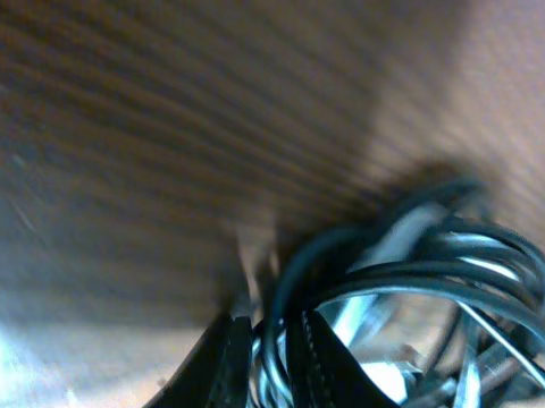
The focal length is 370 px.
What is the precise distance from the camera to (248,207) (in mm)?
81

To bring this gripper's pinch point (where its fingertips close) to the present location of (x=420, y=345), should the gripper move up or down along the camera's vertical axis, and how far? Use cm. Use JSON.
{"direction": "down", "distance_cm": 2.8}

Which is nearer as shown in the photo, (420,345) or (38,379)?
(38,379)

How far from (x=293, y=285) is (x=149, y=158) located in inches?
2.12

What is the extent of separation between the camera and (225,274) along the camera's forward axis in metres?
0.089

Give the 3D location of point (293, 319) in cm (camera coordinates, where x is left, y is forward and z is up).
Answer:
(-0.5, 9.6, -3.0)

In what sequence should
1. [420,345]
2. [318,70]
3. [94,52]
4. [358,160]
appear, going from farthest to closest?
[420,345], [358,160], [318,70], [94,52]

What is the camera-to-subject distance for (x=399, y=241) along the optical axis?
0.109m

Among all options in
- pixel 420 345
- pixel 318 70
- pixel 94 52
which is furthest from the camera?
pixel 420 345

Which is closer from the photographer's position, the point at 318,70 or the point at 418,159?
the point at 318,70

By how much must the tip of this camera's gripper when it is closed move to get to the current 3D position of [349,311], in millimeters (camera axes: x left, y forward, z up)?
(-25, 13, 3)

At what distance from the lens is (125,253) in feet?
0.233

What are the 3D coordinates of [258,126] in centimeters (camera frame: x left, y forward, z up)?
(0.3, 7.0, 1.5)

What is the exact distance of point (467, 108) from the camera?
0.333 feet

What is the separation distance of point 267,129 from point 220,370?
48 mm

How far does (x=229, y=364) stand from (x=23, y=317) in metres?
0.041

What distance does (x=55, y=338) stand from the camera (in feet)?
0.242

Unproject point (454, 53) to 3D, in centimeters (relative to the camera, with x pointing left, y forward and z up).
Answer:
(-4.3, 8.7, 3.5)

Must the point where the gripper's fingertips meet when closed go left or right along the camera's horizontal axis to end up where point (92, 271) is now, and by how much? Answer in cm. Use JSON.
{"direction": "left", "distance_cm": 3.2}

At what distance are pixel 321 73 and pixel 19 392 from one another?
91 millimetres

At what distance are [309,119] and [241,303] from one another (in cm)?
5.2

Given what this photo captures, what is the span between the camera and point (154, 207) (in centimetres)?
6.9

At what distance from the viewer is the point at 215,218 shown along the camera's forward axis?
0.078 meters

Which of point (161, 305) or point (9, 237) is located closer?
point (9, 237)

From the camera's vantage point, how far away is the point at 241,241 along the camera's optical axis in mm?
86

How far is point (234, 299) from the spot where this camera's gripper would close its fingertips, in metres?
0.012

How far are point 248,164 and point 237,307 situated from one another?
44 mm
